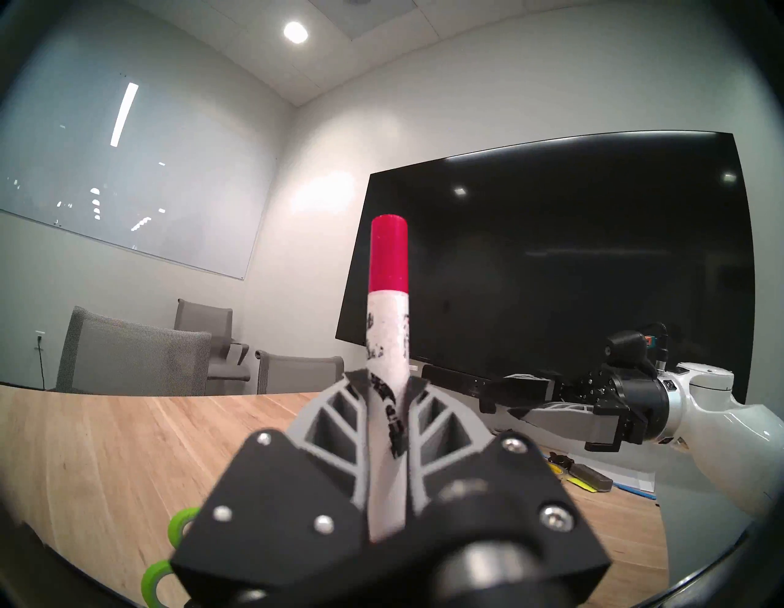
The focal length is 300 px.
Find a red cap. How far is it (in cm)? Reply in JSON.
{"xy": [387, 229], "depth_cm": 12.3}
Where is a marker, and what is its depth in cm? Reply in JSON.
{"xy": [387, 286], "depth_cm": 11.7}
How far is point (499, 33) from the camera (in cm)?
150.0
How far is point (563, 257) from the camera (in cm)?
98.9
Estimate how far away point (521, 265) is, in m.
1.072
